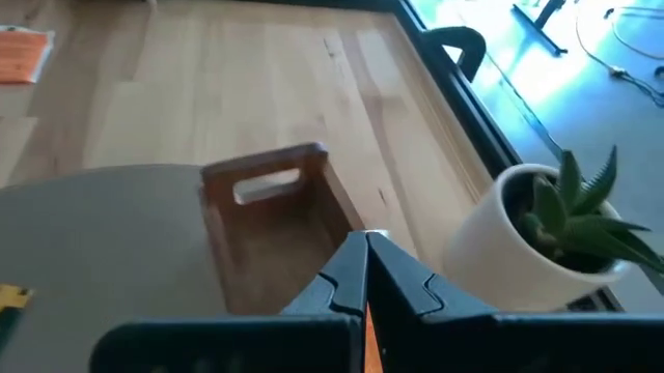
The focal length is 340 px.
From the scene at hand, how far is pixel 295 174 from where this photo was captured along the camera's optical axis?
257 mm

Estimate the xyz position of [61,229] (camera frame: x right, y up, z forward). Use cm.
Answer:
(-16.7, -2.5, 20.2)

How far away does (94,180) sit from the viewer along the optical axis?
0.23m

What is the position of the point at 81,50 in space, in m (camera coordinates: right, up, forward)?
(-0.240, 0.130, 0.312)

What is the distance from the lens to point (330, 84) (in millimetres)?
340

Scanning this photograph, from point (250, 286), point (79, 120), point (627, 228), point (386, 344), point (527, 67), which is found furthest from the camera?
point (527, 67)

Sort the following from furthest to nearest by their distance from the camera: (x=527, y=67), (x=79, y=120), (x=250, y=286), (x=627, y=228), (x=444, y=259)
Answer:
(x=527, y=67) > (x=79, y=120) > (x=444, y=259) > (x=250, y=286) > (x=627, y=228)

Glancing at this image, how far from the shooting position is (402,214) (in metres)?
0.25

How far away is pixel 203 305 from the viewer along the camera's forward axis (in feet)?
0.62

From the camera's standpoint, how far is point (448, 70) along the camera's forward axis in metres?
0.37

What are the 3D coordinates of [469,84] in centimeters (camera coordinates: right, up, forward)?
(14.0, 10.9, 35.1)

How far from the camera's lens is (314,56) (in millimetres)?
367

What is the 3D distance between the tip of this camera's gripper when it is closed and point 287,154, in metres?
0.09

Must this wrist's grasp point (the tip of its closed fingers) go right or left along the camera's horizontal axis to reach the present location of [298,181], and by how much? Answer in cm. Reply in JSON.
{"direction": "left", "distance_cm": 3.4}

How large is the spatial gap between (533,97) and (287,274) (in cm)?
228.9

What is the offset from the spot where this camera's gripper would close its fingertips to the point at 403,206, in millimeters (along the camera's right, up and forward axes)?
(40, 4, 147)

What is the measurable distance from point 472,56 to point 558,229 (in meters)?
0.28

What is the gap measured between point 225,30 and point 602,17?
3.89m

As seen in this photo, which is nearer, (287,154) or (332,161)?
(287,154)

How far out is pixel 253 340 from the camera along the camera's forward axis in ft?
0.11

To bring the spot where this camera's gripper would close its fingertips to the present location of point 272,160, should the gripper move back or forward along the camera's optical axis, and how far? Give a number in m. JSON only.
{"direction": "forward", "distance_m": 0.071}

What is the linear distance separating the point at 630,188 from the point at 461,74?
1818mm

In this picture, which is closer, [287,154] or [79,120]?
[287,154]

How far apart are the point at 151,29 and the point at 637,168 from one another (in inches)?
88.43

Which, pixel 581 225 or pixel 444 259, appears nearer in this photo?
pixel 581 225

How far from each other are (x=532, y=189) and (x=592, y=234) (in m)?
0.04

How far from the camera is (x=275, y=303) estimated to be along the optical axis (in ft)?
0.63
